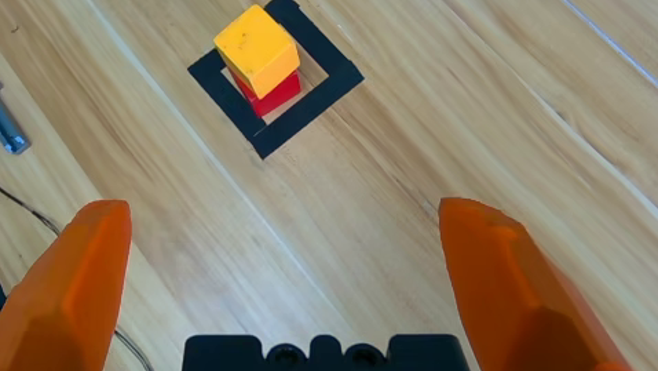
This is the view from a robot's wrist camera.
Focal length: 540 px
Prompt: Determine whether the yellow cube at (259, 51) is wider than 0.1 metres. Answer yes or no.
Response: No.

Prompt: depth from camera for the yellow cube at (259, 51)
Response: Somewhere near 0.354 metres.

